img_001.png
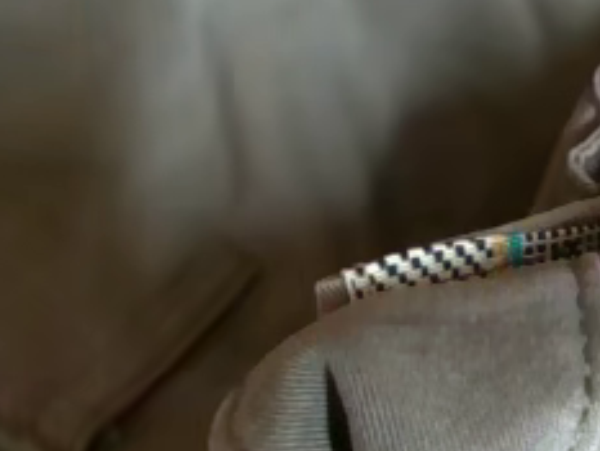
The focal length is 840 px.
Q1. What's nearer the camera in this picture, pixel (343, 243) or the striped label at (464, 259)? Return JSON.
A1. {"value": "striped label at (464, 259)"}

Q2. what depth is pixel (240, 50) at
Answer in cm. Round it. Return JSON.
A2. {"value_cm": 26}

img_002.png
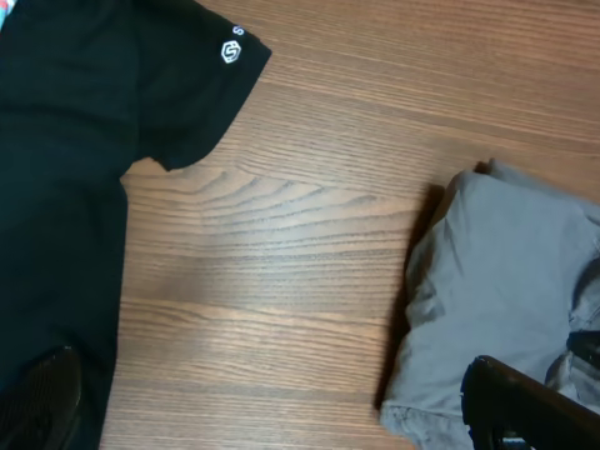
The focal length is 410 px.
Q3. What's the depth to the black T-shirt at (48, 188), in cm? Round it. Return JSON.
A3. {"value_cm": 30}

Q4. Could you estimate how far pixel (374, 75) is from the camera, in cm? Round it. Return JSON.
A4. {"value_cm": 41}

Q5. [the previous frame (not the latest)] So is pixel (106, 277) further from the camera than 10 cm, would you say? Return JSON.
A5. {"value": true}

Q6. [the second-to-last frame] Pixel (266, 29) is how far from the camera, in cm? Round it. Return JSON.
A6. {"value_cm": 26}

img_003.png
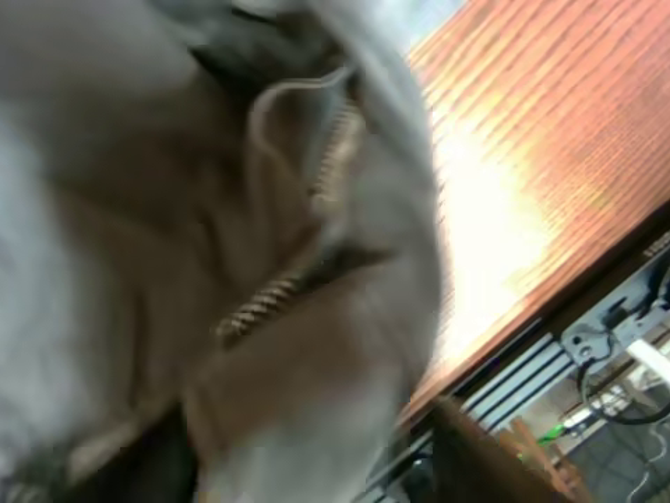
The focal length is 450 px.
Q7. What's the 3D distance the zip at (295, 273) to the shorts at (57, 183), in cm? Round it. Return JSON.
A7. {"value_cm": 11}

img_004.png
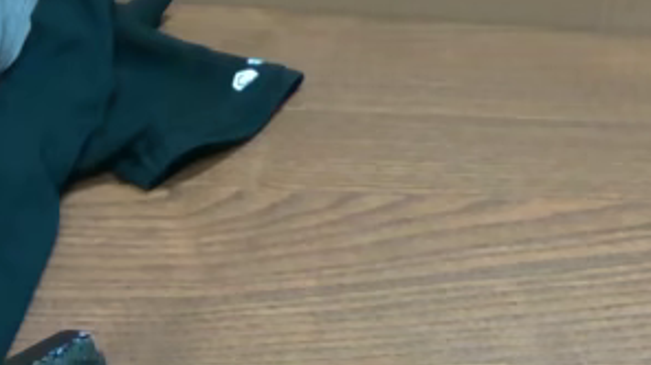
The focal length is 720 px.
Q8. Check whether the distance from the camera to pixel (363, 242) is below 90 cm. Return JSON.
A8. {"value": true}

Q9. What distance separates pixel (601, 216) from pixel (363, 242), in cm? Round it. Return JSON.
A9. {"value_cm": 14}

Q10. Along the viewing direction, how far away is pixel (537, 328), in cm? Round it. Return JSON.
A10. {"value_cm": 32}

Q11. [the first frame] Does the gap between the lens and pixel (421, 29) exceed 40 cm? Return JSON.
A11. {"value": false}

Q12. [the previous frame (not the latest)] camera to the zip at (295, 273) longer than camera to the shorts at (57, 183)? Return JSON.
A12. {"value": true}

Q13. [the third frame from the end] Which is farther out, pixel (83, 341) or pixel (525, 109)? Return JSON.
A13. {"value": "pixel (525, 109)"}

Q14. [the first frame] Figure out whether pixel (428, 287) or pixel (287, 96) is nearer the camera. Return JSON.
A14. {"value": "pixel (428, 287)"}

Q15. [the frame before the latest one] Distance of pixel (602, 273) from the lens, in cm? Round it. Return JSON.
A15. {"value_cm": 31}

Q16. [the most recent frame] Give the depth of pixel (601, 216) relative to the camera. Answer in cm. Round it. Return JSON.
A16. {"value_cm": 39}

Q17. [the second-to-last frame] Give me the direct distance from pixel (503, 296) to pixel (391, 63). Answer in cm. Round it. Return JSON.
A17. {"value_cm": 18}

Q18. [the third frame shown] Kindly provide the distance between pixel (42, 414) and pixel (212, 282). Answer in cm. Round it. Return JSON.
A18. {"value_cm": 12}

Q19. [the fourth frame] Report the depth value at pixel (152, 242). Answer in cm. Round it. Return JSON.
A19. {"value_cm": 37}

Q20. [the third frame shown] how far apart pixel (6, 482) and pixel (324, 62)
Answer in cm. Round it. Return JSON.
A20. {"value_cm": 29}

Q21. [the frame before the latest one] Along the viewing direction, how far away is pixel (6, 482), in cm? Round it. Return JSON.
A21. {"value_cm": 26}

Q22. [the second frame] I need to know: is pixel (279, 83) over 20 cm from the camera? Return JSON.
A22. {"value": true}

